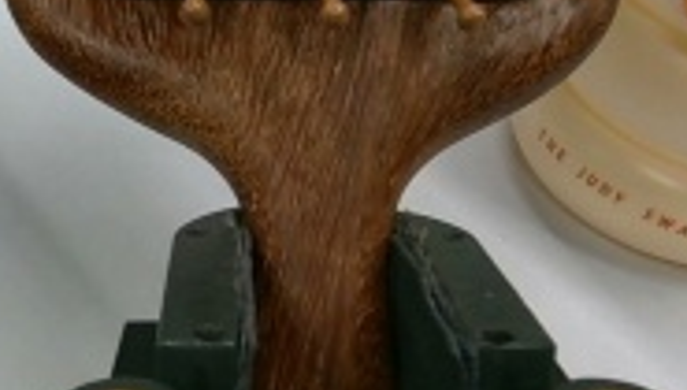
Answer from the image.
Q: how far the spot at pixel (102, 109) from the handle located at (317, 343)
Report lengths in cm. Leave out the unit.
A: 18.2
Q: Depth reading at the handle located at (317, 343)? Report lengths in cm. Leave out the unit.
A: 8.9
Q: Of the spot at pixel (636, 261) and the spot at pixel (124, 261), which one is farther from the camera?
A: spot at pixel (636, 261)
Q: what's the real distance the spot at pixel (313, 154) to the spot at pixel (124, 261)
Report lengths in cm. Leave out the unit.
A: 13.1
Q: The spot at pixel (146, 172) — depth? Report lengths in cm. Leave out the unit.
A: 23.3
